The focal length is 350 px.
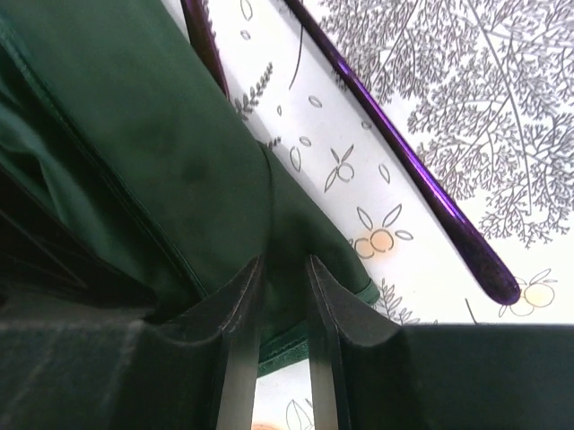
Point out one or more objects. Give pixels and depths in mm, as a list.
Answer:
- purple utensil handle (413, 171): 130 mm

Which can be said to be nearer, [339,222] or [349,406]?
[349,406]

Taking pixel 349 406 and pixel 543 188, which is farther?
pixel 543 188

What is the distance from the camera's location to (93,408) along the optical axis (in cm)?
3.0

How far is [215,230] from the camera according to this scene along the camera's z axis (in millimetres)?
152

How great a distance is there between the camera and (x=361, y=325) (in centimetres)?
7.7

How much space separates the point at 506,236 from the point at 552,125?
0.131 ft

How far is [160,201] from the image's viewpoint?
0.153 m

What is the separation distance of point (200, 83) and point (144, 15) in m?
0.035

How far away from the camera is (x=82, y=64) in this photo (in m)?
0.145

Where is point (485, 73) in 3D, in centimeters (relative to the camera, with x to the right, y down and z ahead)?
(6.6, -4.8, 11.5)

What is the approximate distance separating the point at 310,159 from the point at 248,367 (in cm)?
8.2

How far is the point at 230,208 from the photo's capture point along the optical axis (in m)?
0.148

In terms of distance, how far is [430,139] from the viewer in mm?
126

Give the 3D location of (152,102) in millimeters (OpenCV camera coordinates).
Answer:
(-55, -48, 143)

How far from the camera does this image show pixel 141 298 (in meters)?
0.127

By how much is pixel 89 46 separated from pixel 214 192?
0.078 meters

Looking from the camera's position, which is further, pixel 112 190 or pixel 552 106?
pixel 112 190
